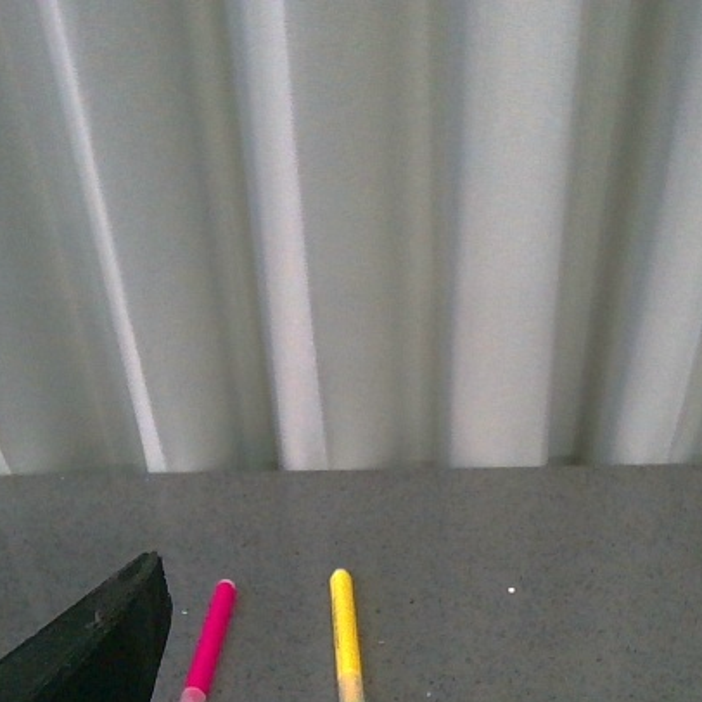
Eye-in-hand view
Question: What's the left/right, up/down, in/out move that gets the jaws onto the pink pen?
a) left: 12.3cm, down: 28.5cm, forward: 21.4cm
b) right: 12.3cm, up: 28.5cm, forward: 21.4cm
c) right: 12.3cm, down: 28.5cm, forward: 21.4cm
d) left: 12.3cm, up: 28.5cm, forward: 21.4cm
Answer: a)

